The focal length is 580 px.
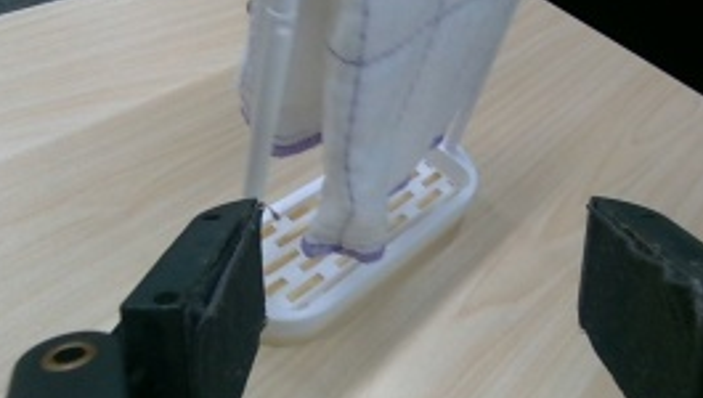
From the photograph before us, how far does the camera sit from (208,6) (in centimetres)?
42.5

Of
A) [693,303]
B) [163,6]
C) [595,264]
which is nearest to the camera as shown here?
[693,303]

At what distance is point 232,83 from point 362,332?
0.617 ft

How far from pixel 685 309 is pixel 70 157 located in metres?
0.306

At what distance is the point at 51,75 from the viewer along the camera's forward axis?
0.345 metres

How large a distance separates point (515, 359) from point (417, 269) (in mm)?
67

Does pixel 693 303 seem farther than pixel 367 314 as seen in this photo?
No

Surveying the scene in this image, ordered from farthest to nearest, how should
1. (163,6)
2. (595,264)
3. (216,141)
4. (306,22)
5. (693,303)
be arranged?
1. (163,6)
2. (216,141)
3. (306,22)
4. (595,264)
5. (693,303)

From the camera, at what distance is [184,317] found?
0.068 metres

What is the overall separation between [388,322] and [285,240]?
65mm

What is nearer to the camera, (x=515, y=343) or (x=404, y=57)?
(x=404, y=57)

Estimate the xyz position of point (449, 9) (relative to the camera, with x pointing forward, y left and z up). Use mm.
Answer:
(189, -33, 63)

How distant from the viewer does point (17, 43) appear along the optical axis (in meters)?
0.358

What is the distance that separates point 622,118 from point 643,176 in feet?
0.211

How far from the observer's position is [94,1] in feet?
1.320

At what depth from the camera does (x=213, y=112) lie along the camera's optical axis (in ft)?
1.154

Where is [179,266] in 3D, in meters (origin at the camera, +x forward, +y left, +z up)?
(0.078, 0.023, -0.009)

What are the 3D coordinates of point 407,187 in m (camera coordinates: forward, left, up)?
(0.327, -0.032, 0.007)

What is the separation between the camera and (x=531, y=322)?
29.9 centimetres

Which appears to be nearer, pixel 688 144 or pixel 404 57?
pixel 404 57

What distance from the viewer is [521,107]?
426 mm

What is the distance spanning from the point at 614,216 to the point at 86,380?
3.02 inches

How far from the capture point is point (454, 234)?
1.076ft
